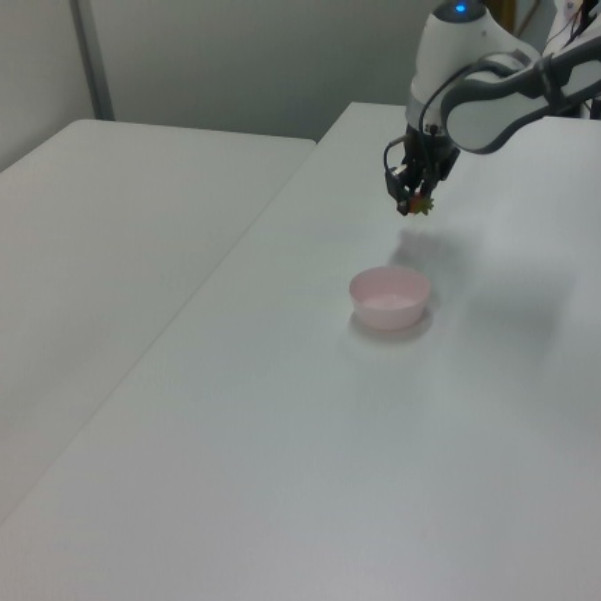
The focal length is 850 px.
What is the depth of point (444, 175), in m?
1.374
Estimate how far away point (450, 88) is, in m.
1.172
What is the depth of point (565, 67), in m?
0.994
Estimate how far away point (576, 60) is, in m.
0.984
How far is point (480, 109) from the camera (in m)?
1.064
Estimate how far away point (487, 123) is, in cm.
107.0
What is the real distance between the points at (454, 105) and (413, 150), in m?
0.195
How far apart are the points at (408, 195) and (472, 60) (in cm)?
26.0
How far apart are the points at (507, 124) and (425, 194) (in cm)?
34.0
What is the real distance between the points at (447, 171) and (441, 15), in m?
0.303
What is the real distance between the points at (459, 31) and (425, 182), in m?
0.318
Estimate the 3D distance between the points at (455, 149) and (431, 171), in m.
0.052
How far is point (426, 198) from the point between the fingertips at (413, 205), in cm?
2.3
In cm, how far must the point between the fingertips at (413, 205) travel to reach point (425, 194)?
2.5
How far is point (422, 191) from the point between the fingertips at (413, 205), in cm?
2.7
